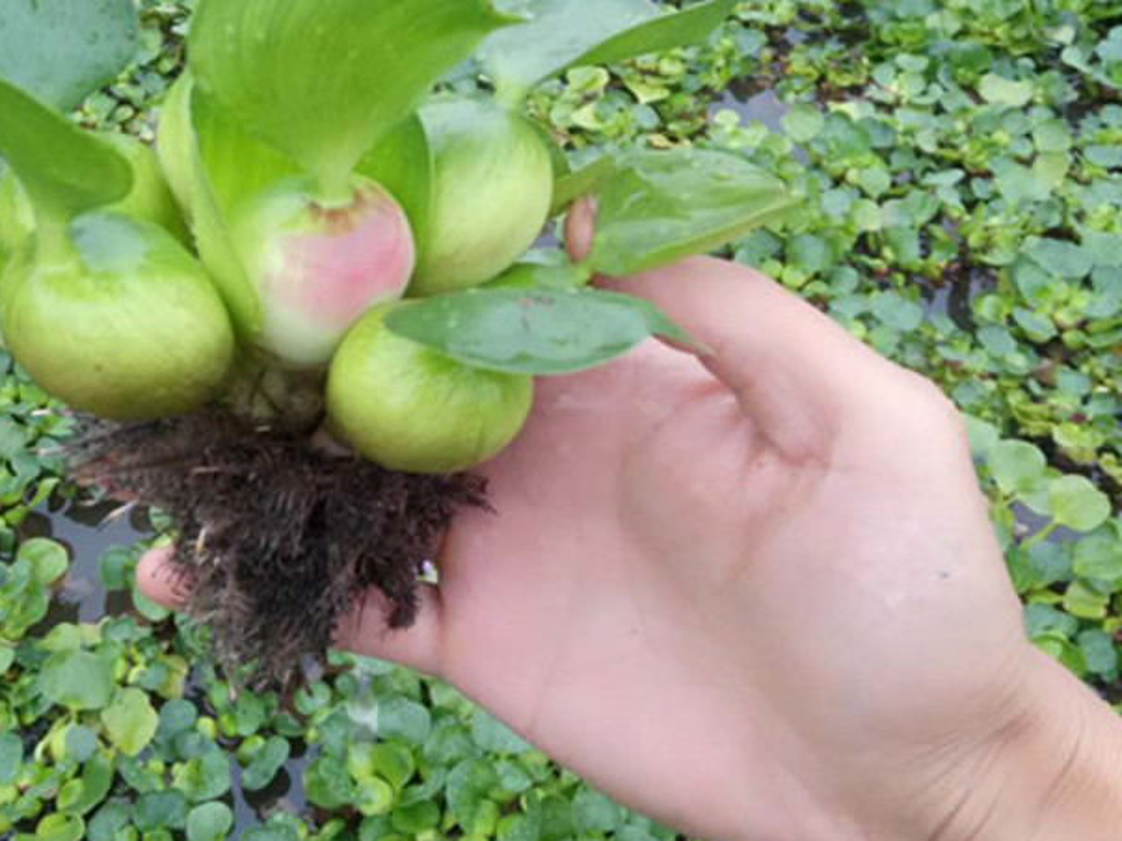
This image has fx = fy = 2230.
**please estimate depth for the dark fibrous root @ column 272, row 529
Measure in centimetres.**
40.4

